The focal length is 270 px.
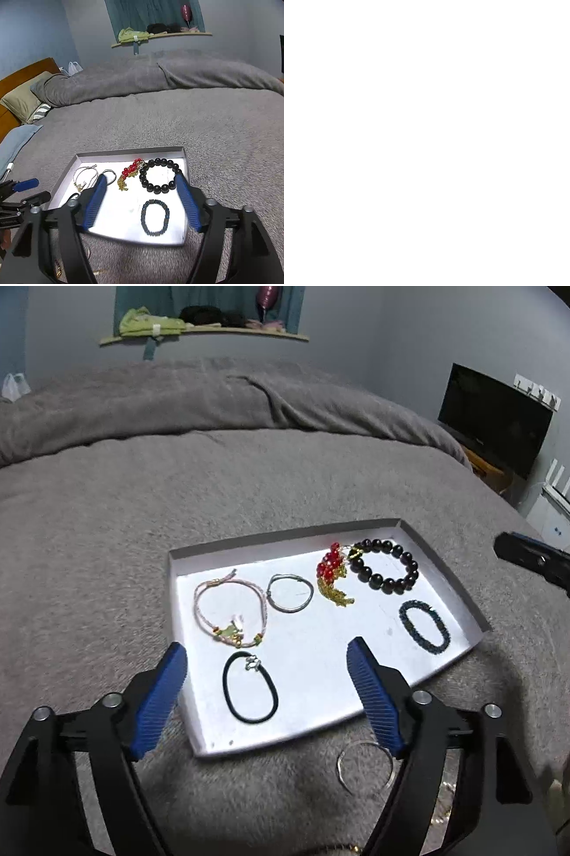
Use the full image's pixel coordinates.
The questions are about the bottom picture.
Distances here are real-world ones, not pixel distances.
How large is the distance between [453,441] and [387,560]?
81.6 centimetres

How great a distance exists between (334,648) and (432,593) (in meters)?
0.152

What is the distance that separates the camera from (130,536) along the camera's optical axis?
294 millimetres

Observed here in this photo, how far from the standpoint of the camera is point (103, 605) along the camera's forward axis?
22.3 cm

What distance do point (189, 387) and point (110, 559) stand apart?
0.542 meters

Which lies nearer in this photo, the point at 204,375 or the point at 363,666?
the point at 363,666

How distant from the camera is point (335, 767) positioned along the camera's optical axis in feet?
0.520

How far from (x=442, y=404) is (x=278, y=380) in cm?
135.8

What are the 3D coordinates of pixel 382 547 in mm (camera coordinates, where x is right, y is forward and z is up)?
(123, 325, 31)

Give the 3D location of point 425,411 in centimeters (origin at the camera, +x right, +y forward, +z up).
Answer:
(101.0, 147.6, 112.0)

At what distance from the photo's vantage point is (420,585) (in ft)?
0.980

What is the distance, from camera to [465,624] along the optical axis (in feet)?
0.830

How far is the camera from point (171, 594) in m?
0.222

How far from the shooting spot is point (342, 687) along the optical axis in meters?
0.207

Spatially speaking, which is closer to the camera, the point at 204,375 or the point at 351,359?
the point at 204,375

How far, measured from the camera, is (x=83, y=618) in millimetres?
208

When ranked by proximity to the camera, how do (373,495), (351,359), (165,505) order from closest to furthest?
(165,505) < (373,495) < (351,359)
